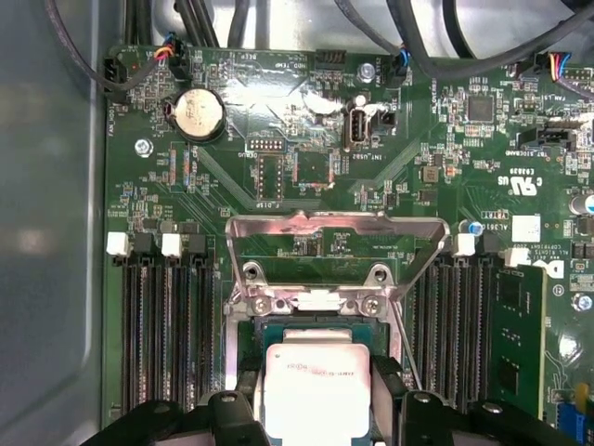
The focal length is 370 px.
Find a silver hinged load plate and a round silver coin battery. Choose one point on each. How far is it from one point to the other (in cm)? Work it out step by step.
Silver hinged load plate: at (330, 227), depth ≈ 16.2 cm
Round silver coin battery: at (198, 111), depth ≈ 15.1 cm
Difference across the image ≈ 7.3 cm
Depth difference = 16.2 - 15.1 = 1.1 cm
Straight-line distance = sqrt(difference across the image^2 + depth difference^2) = sqrt(7.3^2 + 1.1^2) = 7.4 cm
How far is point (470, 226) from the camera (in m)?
0.156
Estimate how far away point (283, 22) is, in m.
0.173
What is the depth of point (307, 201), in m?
0.160
